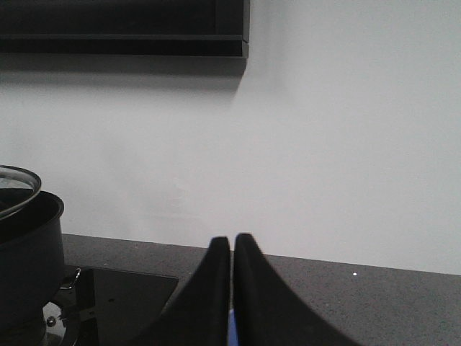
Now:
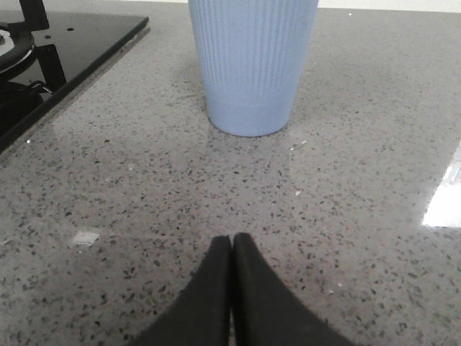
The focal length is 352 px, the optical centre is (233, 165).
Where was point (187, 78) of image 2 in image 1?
out of view
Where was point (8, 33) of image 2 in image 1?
[59, 311]
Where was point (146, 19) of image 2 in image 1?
[176, 280]
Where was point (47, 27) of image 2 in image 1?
[94, 304]
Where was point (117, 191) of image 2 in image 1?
out of view
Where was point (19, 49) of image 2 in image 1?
[70, 336]
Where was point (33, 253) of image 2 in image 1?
out of view
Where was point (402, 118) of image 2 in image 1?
out of view
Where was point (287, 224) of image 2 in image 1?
out of view
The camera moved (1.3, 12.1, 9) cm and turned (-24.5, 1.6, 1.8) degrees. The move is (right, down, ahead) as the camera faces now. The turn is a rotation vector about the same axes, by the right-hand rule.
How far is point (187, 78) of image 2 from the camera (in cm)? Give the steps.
Same point in image 1: out of view, so can't triangulate
Depth ≈ 30.8 cm
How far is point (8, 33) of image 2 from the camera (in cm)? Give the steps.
Same point in image 1: (59, 311)
Lens distortion: small
With the camera's turn undone = (59, 311) rotated by (24.5, -1.6, -1.8) degrees = (63, 159)
Shift in y = 159 − 33 = 126 px
Pixels from centre = 159 − 165 = -6 px
Depth = (focal length × move down − pixels from centre × move ahead) / shift = (352 × 12.1 − (-6) × 9) / 126 = (4259.2 − (-54)) / 126 = 4313.2 / 126 = 34.2 cm
